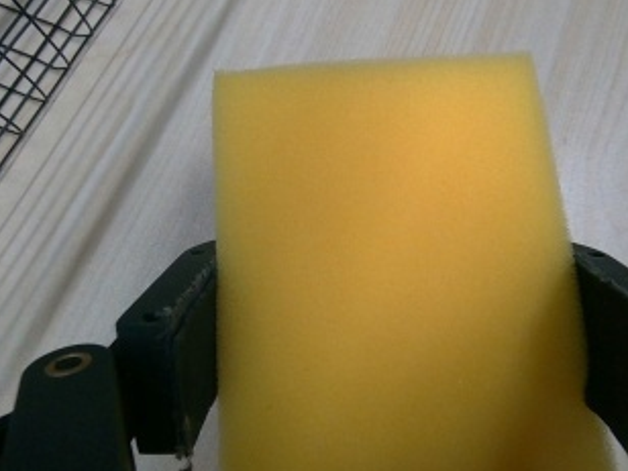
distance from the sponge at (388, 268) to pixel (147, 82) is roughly 11.3cm
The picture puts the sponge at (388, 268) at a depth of 8.0cm.
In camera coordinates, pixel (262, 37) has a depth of 15.4cm.
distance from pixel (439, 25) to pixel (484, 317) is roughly 12.0cm
